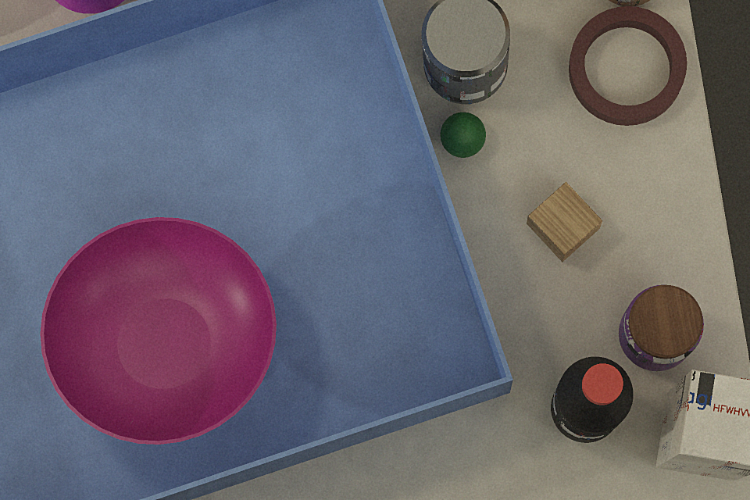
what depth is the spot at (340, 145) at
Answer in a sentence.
I'd say 186 cm.
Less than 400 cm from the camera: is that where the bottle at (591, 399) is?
yes
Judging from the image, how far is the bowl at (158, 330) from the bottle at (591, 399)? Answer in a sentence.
They're about 40 cm apart.
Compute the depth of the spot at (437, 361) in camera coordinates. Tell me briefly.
Roughly 183 cm.
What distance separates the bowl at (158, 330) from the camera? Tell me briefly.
About 178 cm from the camera.
